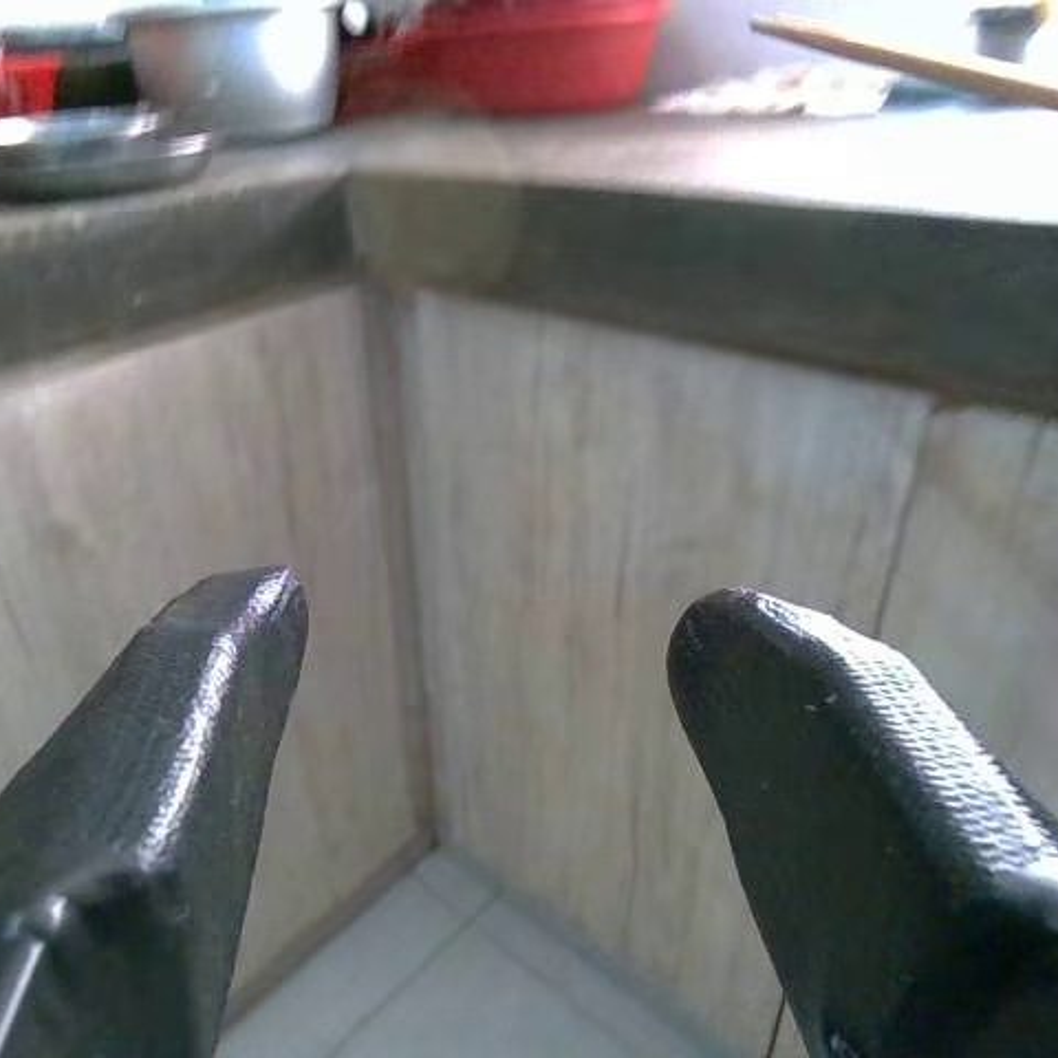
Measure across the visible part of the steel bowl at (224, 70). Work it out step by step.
True span ≈ 20.1 cm
Edges: (135, 70), (338, 70)
Span in pixels = 338 - 135 = 203 px
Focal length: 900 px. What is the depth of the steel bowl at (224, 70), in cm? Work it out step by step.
Depth = focal length × true span / span in pixels = 900 × 20.1 / 203 = 89.1 cm
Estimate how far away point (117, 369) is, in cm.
62.7
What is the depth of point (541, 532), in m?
0.75
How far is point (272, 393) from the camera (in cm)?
72.6
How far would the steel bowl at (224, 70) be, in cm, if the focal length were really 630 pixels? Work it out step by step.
Depth = focal length × true span / span in pixels = 630 × 20.1 / 203 = 62.4 cm
